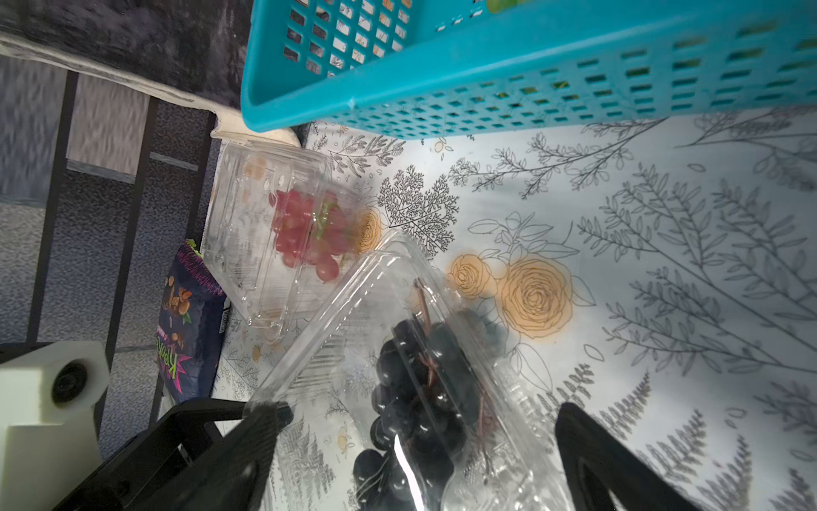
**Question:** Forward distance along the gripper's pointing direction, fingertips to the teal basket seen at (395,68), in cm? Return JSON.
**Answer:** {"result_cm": 3.6}

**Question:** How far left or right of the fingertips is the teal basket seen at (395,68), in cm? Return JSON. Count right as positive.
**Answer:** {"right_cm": -0.6}

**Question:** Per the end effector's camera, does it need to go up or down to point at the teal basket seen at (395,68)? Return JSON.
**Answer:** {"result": "up"}

